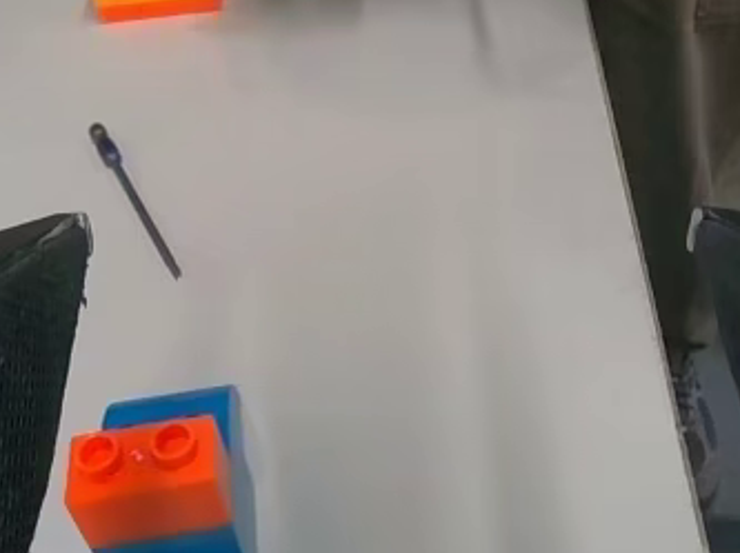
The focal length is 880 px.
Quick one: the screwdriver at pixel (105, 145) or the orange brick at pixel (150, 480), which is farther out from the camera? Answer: The screwdriver is deeper.
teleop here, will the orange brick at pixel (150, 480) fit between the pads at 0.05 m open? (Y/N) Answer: Y
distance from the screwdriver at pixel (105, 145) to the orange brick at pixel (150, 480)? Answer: The distance is about 19.5 cm.
